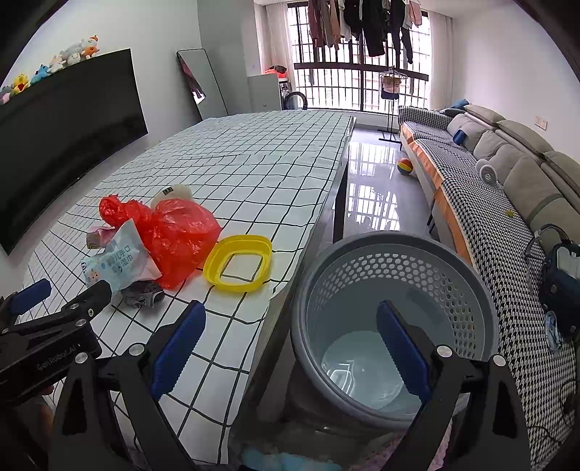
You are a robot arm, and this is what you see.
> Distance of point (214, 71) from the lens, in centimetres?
176.9 cm from the camera.
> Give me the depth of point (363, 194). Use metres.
It's about 1.734 m away.
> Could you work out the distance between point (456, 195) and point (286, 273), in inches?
My estimate is 41.7 in.
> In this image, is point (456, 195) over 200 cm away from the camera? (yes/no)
No
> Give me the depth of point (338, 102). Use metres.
The camera is 3.258 m from point (338, 102).
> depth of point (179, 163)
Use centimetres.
I'd say 53.3 cm.
